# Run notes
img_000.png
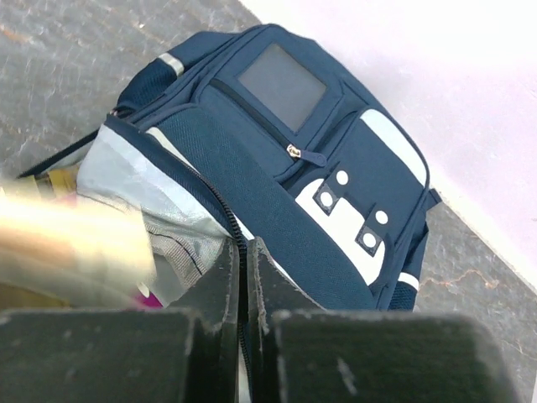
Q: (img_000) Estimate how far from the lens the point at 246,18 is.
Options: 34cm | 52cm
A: 52cm
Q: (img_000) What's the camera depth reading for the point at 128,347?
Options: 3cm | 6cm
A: 3cm
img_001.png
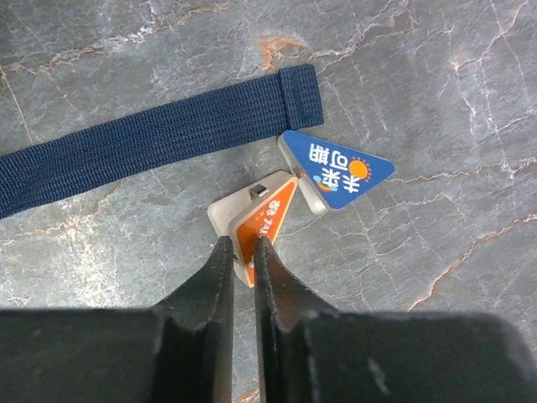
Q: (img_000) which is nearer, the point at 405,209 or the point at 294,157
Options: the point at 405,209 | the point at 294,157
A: the point at 294,157
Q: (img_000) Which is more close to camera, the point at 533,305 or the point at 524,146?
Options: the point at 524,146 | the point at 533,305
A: the point at 524,146
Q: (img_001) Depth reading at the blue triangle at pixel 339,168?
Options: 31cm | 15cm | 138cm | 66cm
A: 15cm
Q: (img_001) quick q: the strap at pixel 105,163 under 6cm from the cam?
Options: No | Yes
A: No
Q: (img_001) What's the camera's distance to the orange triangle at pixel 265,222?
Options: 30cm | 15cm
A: 15cm
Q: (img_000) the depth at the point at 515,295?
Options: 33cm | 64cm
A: 64cm
